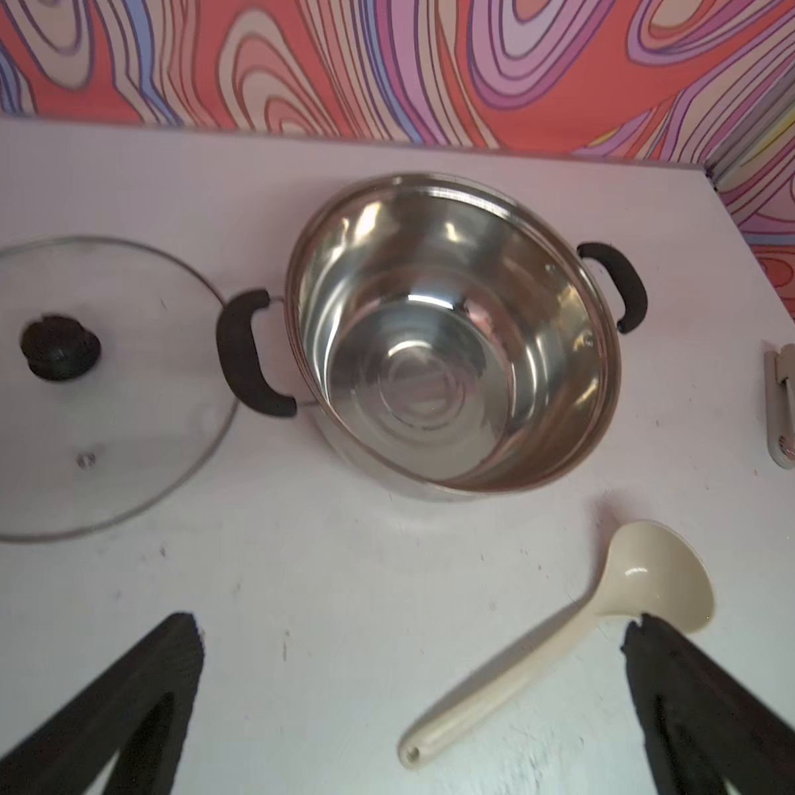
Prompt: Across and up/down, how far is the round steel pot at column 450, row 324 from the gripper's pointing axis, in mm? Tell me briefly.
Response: Move the gripper 37 millimeters right and 64 millimeters down.

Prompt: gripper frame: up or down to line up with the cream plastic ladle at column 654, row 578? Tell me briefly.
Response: Go down.

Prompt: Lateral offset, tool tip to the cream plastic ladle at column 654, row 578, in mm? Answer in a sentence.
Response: I need to move sideways to line up with the cream plastic ladle at column 654, row 578, and the move is 224 millimeters right.

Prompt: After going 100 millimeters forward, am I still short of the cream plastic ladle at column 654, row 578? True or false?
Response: True

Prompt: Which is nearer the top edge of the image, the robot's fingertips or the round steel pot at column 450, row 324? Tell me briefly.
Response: The round steel pot at column 450, row 324 is closer to the top edge than the robot's fingertips.

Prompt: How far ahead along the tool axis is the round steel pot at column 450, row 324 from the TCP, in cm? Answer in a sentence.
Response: The approach-axis offset between the TCP and the round steel pot at column 450, row 324 is 38.4 centimeters.

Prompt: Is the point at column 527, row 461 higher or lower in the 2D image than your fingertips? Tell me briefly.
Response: In the 2D image, the point at column 527, row 461 appears higher than the fingertips.

